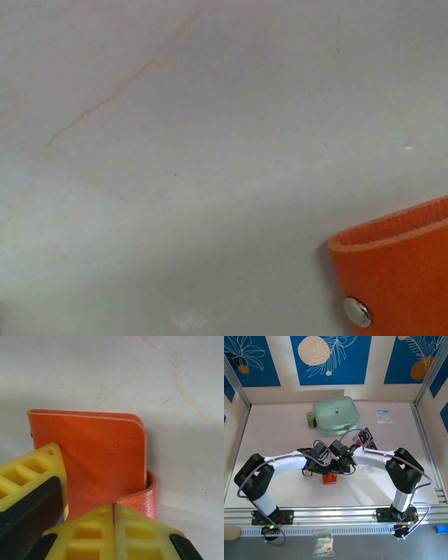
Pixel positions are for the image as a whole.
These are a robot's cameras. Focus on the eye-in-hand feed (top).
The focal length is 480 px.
1. Can you tell how far the surface at [69, 94] is from the camera, in millimeters?
90
2. From this vantage point, how far off is the surface at [32, 77], in millimeters?
89
3. Range to the surface at [250, 277], in millimeters?
100
4. depth of the surface at [402, 285]
Use millimeters.
89
5. distance camera the surface at [182, 117]
Use millimeters.
92
